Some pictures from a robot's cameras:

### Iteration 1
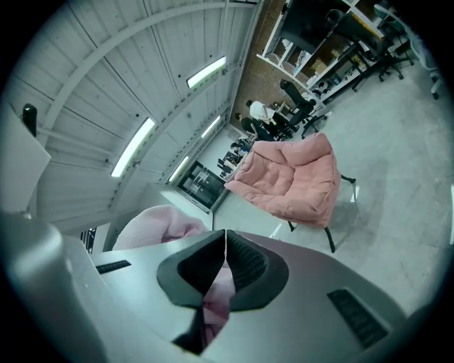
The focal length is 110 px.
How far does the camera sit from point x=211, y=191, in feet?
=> about 15.8 feet
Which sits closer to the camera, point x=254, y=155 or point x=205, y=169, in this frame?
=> point x=254, y=155
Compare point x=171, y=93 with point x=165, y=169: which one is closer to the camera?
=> point x=171, y=93
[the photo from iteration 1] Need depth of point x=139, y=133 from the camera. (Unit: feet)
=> about 4.6 feet

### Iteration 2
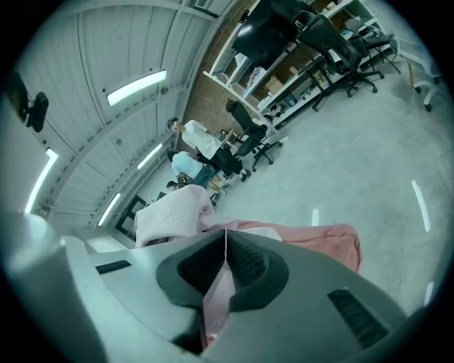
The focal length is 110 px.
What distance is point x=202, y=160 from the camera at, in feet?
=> about 10.5 feet
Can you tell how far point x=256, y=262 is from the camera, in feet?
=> about 0.2 feet
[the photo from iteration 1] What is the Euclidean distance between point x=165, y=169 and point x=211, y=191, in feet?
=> about 7.0 feet
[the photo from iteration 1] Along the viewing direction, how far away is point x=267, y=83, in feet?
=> about 8.9 feet
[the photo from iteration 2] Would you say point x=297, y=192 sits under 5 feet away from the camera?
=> yes
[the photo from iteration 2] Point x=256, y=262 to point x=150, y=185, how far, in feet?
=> about 15.8 feet
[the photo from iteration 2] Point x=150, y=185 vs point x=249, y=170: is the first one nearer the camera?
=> no
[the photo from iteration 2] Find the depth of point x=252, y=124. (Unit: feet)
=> about 4.9 feet
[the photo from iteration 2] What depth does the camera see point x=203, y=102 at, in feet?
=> about 9.3 feet
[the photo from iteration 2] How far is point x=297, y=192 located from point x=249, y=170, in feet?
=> about 4.3 feet
